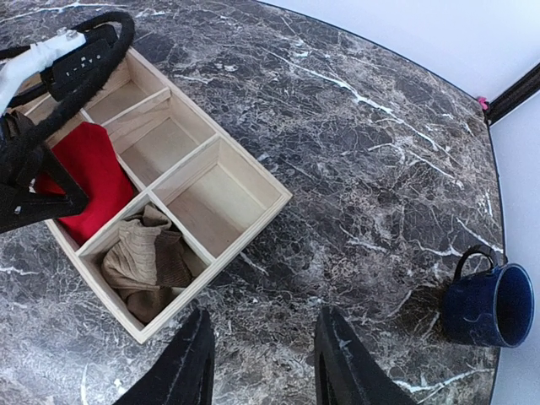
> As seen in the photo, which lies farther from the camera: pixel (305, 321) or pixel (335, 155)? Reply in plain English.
Pixel (335, 155), by depth.
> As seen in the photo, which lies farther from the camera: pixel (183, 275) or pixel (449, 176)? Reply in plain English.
Pixel (449, 176), by depth.
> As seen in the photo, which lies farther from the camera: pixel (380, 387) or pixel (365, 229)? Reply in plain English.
Pixel (365, 229), by depth.
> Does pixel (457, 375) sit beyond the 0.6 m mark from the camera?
No
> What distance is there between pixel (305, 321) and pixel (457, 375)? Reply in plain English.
Around 0.224 m, point to point.
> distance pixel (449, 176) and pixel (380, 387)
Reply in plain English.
Around 0.390 m, point to point.
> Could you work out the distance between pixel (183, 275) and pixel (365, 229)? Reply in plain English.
That's roughly 0.188 m.
